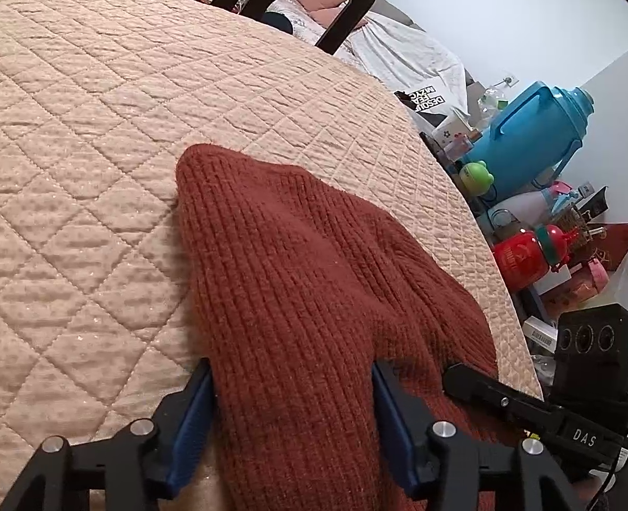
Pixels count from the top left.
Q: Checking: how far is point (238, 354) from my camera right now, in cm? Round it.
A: 9 centimetres
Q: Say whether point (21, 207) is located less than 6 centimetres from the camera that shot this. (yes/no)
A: no
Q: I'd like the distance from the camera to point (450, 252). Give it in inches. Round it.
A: 12 inches
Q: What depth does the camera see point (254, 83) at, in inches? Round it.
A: 10 inches
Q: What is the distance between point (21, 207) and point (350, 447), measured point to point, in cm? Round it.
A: 15 centimetres
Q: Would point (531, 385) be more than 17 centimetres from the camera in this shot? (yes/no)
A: yes
